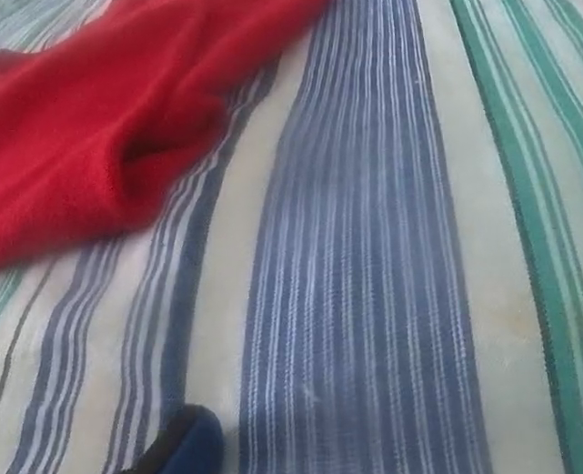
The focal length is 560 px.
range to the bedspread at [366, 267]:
5 inches
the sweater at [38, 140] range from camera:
9 inches
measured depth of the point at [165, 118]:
7 inches
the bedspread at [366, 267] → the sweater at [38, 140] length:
7 inches
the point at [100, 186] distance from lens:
6 inches
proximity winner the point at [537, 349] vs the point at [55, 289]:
The point at [537, 349]
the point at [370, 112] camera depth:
7 inches
